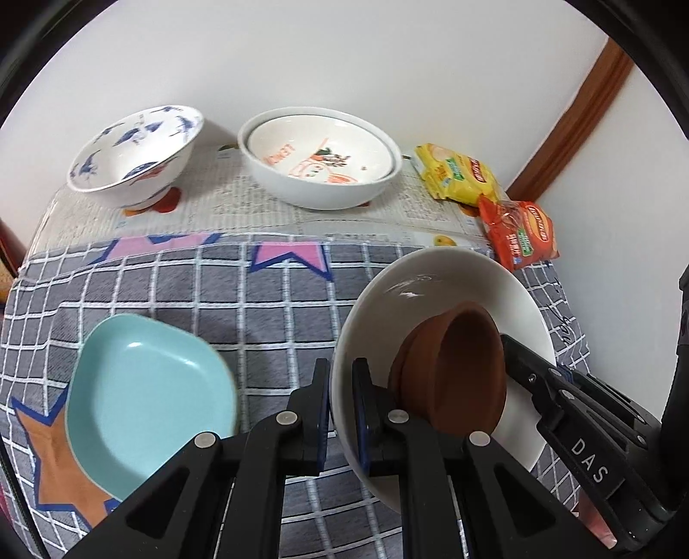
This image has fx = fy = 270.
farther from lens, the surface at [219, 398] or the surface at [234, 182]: the surface at [234, 182]
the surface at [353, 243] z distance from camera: 27.6 centimeters
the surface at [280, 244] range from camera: 24.9 centimeters
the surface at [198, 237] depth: 23.1 centimeters
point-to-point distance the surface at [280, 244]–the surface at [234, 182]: 13.1 centimeters
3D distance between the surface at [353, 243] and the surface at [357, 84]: 25.5 centimeters
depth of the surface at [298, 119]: 30.7 centimeters
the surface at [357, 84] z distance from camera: 29.2 centimeters
